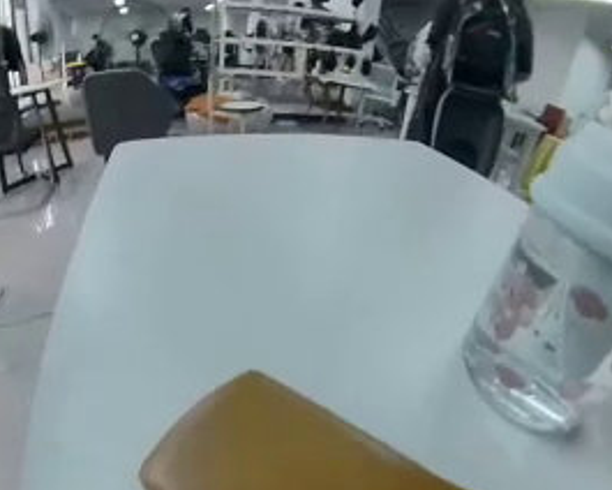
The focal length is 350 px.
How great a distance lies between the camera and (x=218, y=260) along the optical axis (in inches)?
10.88

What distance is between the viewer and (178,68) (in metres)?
4.09

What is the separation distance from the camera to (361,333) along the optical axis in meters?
0.22

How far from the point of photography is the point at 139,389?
16.1 cm

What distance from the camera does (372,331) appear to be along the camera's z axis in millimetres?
219

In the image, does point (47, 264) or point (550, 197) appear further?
point (47, 264)

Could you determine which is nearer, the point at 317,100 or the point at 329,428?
the point at 329,428

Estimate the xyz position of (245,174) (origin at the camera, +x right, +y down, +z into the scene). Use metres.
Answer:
(-0.077, -0.093, 0.458)

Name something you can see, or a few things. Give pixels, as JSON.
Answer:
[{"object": "clear glass jar", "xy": [578, 306]}]

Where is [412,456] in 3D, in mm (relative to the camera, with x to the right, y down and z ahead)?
(52, 98, 142)

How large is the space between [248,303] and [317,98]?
15.544ft

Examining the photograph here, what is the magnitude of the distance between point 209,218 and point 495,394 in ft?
0.93

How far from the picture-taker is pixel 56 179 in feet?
8.46

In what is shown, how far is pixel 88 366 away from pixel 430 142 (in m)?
1.67

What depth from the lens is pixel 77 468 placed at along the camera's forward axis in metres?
0.12

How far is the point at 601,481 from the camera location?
0.13 m

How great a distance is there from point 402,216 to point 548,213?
0.830ft

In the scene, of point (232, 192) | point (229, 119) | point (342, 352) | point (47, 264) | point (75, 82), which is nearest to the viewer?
point (342, 352)
